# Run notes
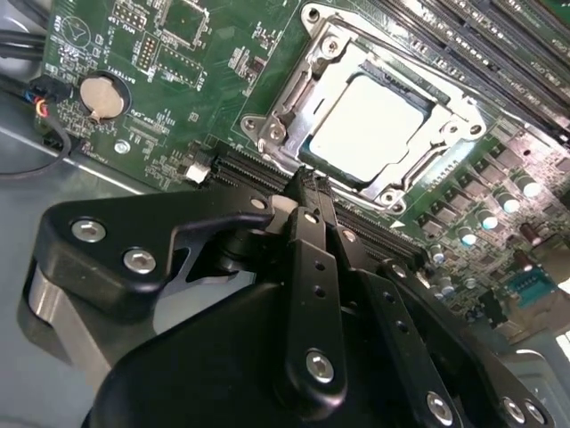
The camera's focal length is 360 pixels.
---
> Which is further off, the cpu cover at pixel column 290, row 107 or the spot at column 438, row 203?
The spot at column 438, row 203
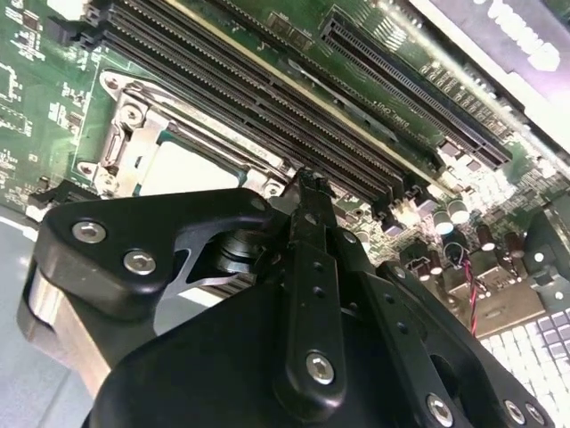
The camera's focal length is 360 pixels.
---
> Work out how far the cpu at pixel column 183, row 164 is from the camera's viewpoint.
0.160 meters
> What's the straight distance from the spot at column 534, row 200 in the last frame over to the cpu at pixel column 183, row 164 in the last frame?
0.163 meters
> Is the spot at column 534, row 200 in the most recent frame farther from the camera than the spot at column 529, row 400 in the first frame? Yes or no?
Yes
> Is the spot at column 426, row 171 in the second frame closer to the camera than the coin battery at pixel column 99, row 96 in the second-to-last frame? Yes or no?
Yes
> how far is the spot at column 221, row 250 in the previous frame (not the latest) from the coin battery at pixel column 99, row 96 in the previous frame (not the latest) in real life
0.110 meters
